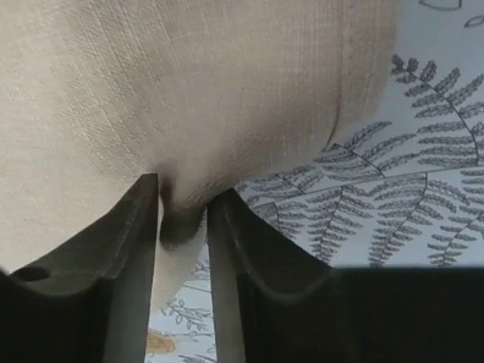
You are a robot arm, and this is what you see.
In this image, the depth of the fabric at (48, 14) is roughly 5 in.
